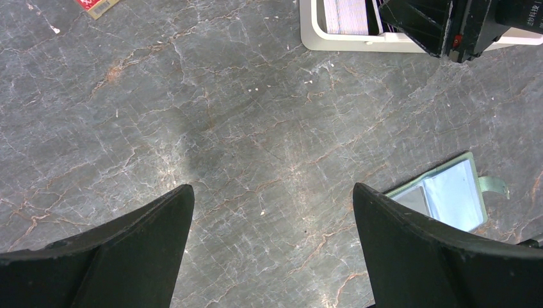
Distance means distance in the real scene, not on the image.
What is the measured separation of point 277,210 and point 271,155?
0.203ft

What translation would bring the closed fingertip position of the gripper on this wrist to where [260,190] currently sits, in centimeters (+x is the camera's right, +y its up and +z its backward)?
(-1.4, -2.0, -15.2)

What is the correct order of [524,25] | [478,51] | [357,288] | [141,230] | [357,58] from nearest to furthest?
[141,230] < [524,25] < [478,51] < [357,58] < [357,288]

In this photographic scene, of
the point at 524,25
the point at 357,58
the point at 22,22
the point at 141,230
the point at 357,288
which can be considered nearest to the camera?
the point at 141,230

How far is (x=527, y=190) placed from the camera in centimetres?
39.6

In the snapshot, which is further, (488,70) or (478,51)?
(488,70)

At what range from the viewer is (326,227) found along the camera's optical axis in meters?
0.324

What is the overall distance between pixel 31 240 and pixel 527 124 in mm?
605

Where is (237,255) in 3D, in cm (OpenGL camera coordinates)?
(-4.1, -10.9, -30.2)

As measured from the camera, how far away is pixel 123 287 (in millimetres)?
80

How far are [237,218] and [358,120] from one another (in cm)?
17.6

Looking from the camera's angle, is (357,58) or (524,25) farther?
(357,58)

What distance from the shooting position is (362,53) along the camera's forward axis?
0.314 metres

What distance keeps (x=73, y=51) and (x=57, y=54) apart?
1.3cm

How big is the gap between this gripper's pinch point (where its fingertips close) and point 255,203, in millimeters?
157

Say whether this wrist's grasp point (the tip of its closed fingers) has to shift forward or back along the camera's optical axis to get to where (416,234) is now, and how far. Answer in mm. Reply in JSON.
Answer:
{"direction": "back", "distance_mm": 67}

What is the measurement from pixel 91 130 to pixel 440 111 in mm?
392

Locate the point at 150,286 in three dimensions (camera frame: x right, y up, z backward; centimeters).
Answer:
(-4.4, -4.6, -9.7)

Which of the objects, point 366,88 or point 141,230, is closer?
point 141,230

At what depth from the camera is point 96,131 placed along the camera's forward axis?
10.14 inches

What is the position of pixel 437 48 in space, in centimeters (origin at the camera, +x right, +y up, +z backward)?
(12.3, 8.1, -21.0)

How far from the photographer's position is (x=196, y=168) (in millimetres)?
282

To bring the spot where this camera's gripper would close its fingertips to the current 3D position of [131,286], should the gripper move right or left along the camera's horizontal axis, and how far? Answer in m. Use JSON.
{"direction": "left", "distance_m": 0.043}

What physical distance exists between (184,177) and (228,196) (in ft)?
0.164

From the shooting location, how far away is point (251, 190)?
298mm

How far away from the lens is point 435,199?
35.1cm

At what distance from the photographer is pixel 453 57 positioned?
19.4 cm
